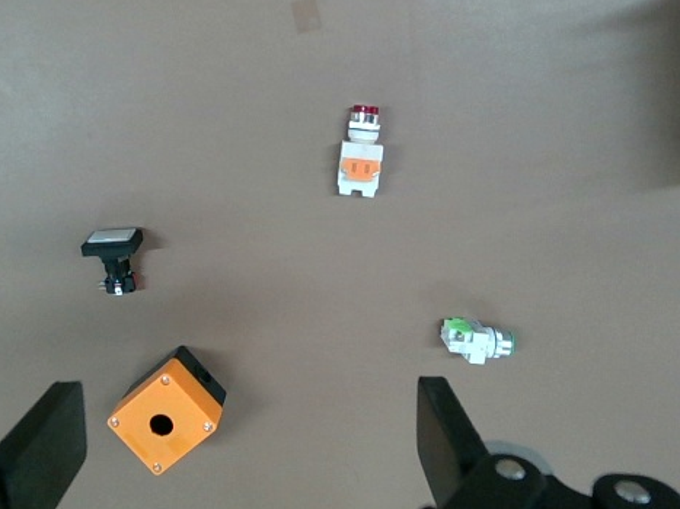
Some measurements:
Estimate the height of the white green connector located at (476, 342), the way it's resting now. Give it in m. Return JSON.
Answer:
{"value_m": 0.036}
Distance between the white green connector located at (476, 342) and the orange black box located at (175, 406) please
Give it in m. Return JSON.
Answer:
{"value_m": 0.281}
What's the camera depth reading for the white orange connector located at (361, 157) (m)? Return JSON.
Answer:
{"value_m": 0.513}
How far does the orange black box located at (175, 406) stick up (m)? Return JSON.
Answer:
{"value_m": 0.069}
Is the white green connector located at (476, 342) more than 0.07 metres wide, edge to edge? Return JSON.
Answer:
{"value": false}
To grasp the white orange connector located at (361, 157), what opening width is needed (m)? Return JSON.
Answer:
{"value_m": 0.037}
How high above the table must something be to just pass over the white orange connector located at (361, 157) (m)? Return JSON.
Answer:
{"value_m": 0.022}
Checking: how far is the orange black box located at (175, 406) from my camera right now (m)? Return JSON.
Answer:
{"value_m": 0.505}
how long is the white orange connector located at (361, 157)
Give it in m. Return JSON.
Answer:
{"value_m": 0.080}
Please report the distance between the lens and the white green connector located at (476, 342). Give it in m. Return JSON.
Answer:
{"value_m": 0.518}
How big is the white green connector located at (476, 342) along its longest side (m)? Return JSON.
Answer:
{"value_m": 0.068}
